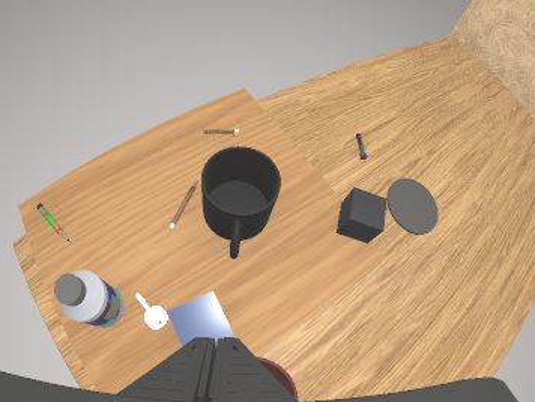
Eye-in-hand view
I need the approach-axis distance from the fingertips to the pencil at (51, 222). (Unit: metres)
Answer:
~0.278 metres
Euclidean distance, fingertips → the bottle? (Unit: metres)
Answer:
~0.230 metres
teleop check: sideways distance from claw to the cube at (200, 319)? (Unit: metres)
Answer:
0.047 metres left
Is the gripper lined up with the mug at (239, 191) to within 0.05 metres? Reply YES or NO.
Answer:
YES
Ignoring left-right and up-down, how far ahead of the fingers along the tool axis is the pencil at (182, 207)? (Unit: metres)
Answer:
~0.317 metres
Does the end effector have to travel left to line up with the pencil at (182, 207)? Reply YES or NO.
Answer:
YES
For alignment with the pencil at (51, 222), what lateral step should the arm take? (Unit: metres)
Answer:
0.273 metres left
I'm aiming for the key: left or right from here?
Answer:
left
